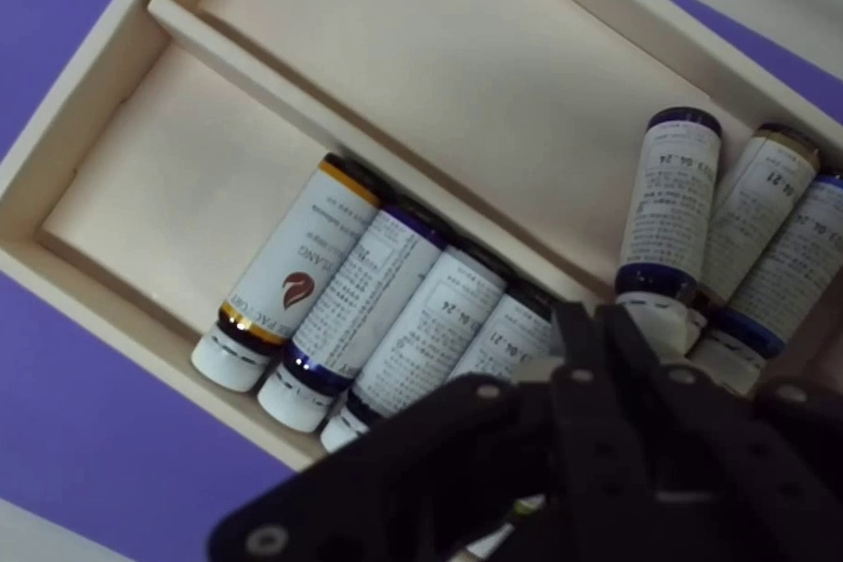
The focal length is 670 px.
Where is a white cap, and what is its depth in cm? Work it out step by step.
Pixel: (229, 364)
Endpoints: (198, 344), (258, 379)
Span in pixels = √((258 - 198)² + (379 - 344)²) = 69 px
Real span ≈ 2.1 cm
Depth = focal length · real span / span in pixels = 670 · 2.1 / 69 = 20.4 cm
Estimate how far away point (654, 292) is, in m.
0.194
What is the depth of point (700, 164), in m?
0.203
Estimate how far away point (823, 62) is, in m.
0.238
